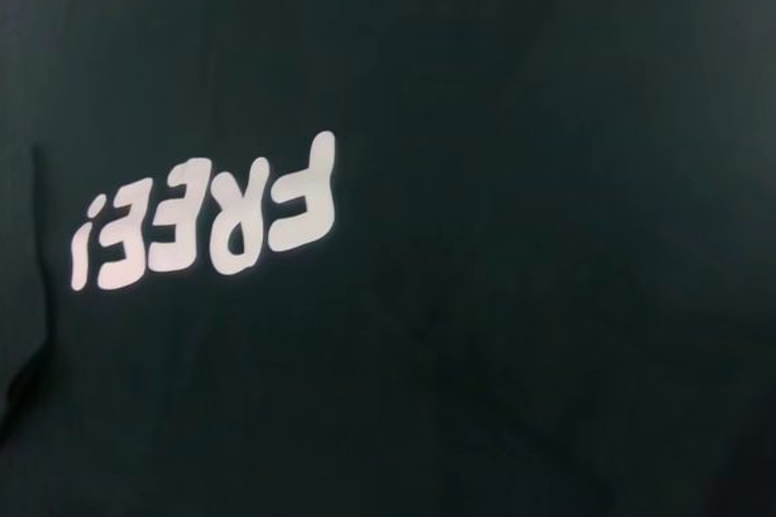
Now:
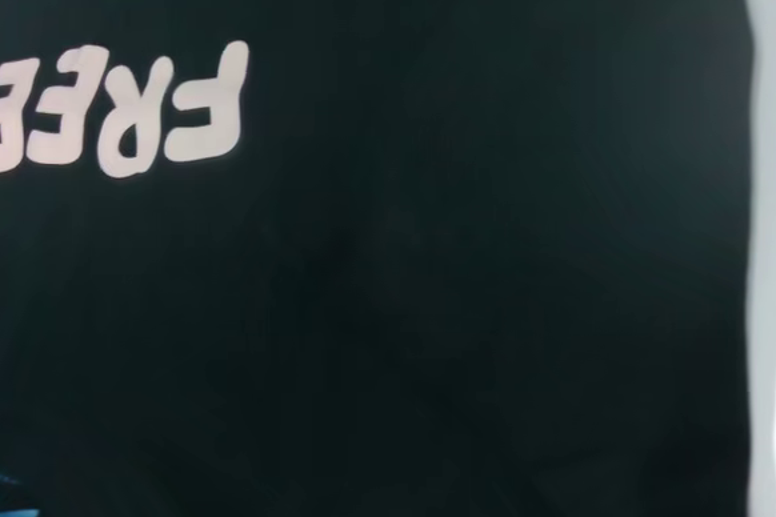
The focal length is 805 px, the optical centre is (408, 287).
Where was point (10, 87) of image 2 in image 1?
[128, 207]
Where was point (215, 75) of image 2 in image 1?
[307, 166]
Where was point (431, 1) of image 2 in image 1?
[500, 61]
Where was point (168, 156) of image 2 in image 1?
[272, 247]
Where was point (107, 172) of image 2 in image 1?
[220, 271]
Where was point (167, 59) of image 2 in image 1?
[263, 159]
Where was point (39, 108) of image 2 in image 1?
[155, 222]
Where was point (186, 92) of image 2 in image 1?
[282, 186]
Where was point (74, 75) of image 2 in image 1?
[182, 187]
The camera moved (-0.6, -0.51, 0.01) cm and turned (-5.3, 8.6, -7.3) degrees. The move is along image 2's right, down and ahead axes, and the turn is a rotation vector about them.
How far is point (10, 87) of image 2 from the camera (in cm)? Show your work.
Same point in image 1: (128, 207)
Lens distortion: small
Corrected for the turn = (128, 207) rotated by (5.3, -8.6, 7.3) degrees = (-3, 77)
Shift in x = -3 - 10 = -13 px
Pixels from centre = -3 - 408 = -411 px
Depth = (focal length * move right - pixels from centre * move ahead) / shift = (805 * (-0.6) - (-411) * 0.01) / (-13) = (-483 - (-4.11)) / (-13) = -478.89 / (-13) = 36.8 cm
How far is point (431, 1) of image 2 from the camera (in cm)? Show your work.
Same point in image 1: (500, 61)
Lens distortion: small
Corrected for the turn = (500, 61) rotated by (5.3, -8.6, 7.3) degrees = (413, -13)
Shift in x = 413 - 431 = -18 px
Pixels from centre = 413 - 408 = 5 px
Depth = (focal length * move right - pixels from centre * move ahead) / shift = (805 * (-0.6) - 5 * 0.01) / (-18) = (-483 - 0.05) / (-18) = -483.05 / (-18) = 26.8 cm
